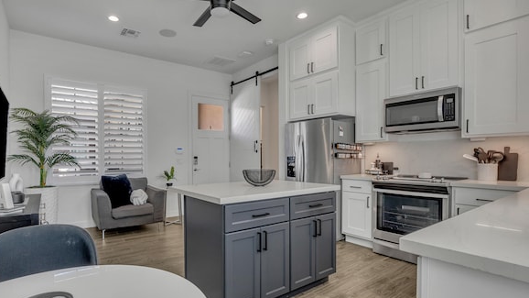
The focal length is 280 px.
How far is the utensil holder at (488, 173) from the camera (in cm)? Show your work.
Opposite edges: (476, 171), (498, 171)
Real size ~ 21.7 cm
Size in the image = 498 - 476 = 22 px
Distance from the camera = focal length * real size / size in the image = 280 * 21.7 / 22 = 276.2 cm
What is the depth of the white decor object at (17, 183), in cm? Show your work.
Opposite edges: (15, 173), (15, 191)
Real size ~ 16.6 cm
Size in the image = 191 - 173 = 18 px
Distance from the camera = focal length * real size / size in the image = 280 * 16.6 / 18 = 258.2 cm
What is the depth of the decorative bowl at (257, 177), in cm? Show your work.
Opposite edges: (242, 173), (276, 172)
Real size ~ 30.1 cm
Size in the image = sqrt((276 - 242)**2 + (173 - 172)**2) = 34 px
Distance from the camera = focal length * real size / size in the image = 280 * 30.1 / 34 = 247.9 cm
